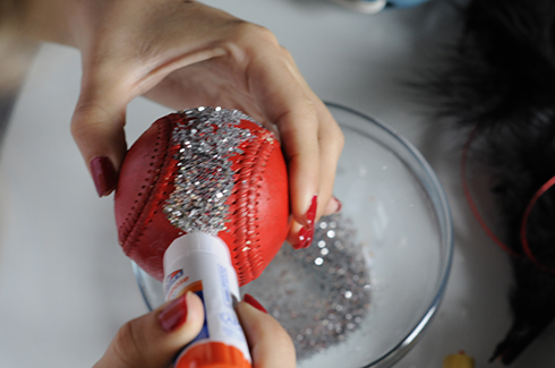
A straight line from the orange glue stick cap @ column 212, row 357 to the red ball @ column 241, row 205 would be eight centimetres long.
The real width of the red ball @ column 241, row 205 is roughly seven centimetres.
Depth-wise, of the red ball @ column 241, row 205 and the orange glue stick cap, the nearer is the orange glue stick cap.
